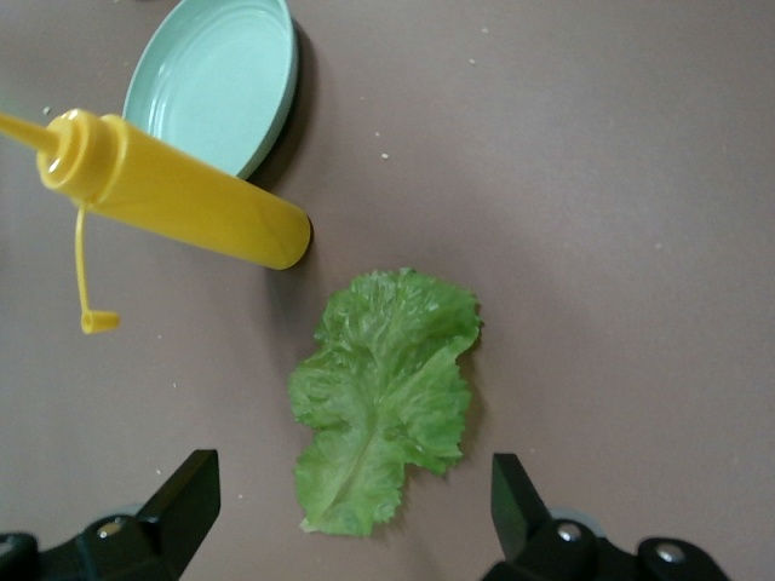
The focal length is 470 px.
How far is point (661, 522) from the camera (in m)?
0.20
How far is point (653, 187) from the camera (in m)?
0.22
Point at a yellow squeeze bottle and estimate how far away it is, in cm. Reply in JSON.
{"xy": [122, 174], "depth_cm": 20.7}
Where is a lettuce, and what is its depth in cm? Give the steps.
Location: (383, 393)
Edge pixels: (358, 535), (396, 272)
Apparent size = √((396 - 358)² + (535 - 272)²) = 266 px
Real size ≈ 15.3 cm
Depth = focal length × real size / apparent size = 470 × 15.3 / 266 = 27.0 cm
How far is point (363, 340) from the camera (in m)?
0.28
